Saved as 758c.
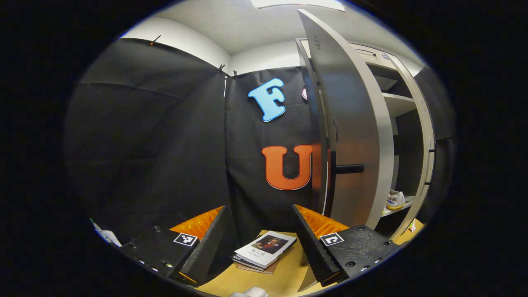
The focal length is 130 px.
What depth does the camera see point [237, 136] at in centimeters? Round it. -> 84
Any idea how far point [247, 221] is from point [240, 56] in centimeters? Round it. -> 220
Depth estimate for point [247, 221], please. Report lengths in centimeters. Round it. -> 81
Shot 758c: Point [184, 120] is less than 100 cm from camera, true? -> Yes.
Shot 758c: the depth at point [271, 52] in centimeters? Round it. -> 137
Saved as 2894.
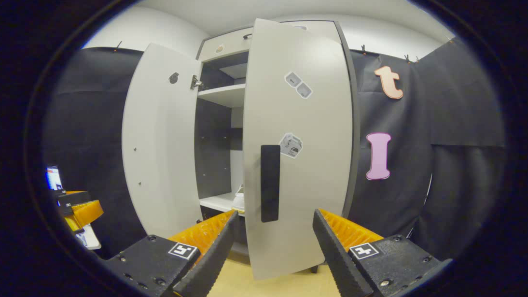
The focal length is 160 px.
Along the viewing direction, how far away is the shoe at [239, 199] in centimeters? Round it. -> 46
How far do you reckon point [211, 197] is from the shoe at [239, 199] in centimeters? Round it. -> 18
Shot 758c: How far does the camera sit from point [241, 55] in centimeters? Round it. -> 143
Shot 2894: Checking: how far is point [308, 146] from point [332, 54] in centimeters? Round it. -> 29
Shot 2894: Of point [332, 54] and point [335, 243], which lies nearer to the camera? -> point [335, 243]
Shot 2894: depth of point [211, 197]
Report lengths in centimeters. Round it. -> 57
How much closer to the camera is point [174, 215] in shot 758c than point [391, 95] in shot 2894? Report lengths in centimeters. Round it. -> 18
